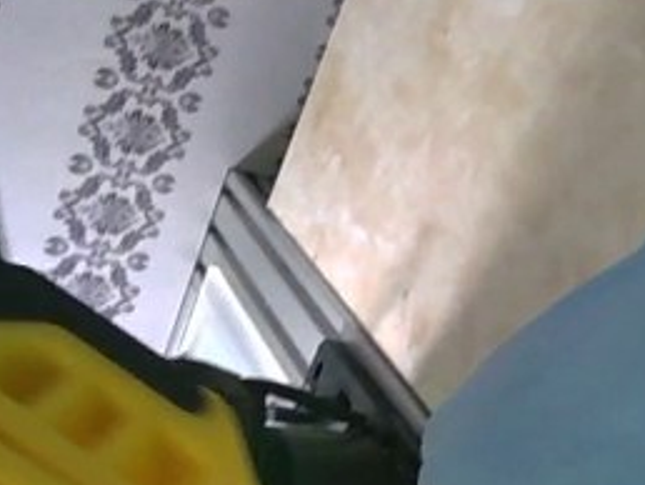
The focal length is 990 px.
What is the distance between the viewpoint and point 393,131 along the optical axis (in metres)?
0.515

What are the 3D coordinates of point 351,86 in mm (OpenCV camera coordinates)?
(18, -88, 565)

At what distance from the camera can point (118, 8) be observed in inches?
25.06

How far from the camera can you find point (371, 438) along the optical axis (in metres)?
0.438

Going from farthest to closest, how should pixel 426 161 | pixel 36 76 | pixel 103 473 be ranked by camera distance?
pixel 36 76 > pixel 426 161 > pixel 103 473

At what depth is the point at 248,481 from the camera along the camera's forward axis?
13.9 cm

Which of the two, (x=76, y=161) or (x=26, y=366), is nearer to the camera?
(x=26, y=366)

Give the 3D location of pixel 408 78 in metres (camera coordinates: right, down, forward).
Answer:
(0.046, -0.084, 0.512)

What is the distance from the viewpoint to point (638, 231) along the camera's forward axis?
1.132 feet

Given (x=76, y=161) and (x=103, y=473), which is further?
(x=76, y=161)

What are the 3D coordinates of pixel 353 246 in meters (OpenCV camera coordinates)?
(0.018, 0.002, 0.530)

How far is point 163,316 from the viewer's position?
0.736m

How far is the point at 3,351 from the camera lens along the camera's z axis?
5.64 inches

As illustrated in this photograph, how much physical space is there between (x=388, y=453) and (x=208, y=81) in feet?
1.083

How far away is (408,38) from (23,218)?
296mm

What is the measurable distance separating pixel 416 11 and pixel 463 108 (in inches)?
3.24

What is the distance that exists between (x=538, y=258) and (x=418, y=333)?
86 millimetres

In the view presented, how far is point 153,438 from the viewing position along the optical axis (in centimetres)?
14.0

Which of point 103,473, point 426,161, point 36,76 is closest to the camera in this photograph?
point 103,473

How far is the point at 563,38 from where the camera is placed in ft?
1.328

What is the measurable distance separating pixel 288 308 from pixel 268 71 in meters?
0.185

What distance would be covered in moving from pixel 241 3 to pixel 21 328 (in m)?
0.538
